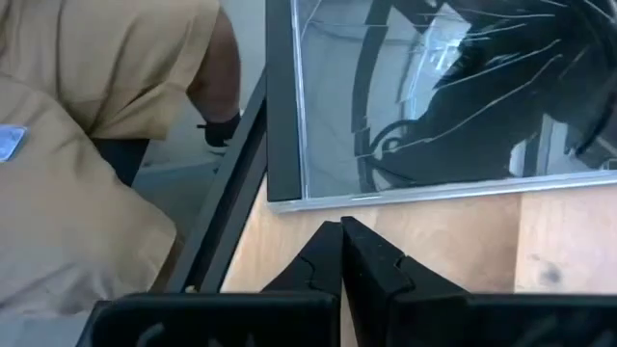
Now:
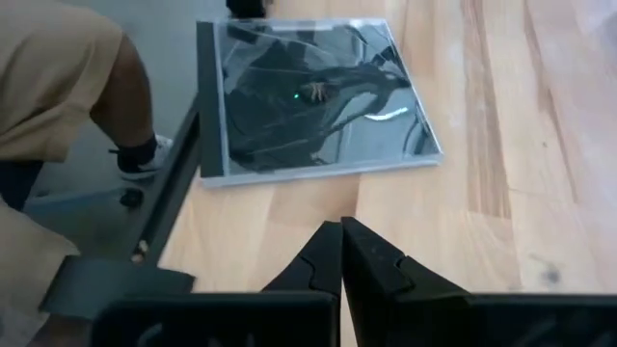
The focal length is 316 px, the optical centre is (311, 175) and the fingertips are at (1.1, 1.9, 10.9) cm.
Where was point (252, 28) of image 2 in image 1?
out of view
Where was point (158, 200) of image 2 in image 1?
[216, 212]
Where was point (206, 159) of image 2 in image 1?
[275, 172]
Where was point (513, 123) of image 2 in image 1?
out of view
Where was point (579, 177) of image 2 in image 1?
out of view
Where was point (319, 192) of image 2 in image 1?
[453, 220]
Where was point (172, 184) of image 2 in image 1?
[233, 192]
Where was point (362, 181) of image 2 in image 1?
[525, 206]
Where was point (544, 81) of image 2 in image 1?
out of view
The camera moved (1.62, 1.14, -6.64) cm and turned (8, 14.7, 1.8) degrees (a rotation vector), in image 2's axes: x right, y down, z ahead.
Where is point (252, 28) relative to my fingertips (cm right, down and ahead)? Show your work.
Same point in image 1: out of view, so can't triangulate
Depth ≈ 23.5 cm
Right of the camera = (x - centre x) · depth / focal length = (252 - 311) · 23.5 / 316 = -4.4 cm
Down from the camera = (y - centre y) · depth / focal length = (28 - 175) · 23.5 / 316 = -10.9 cm
Offset = (right, down, depth) - fingertips = (-4.4, -10.9, 23.5) - (1.1, 1.9, 10.9) = (-5.5, -12.8, 12.6) cm
Between the fingers? no
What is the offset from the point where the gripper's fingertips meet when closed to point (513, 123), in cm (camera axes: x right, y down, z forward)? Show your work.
Same point in image 1: out of view, so can't triangulate
Depth ≈ 22.3 cm
Right of the camera = (x - centre x) · depth / focal length = (513 - 311) · 22.3 / 316 = 14.3 cm
Down from the camera = (y - centre y) · depth / focal length = (123 - 175) · 22.3 / 316 = -3.7 cm
Offset = (right, down, depth) - fingertips = (14.3, -3.7, 22.3) - (1.1, 1.9, 10.9) = (13.2, -5.6, 11.4) cm
Between the fingers? no
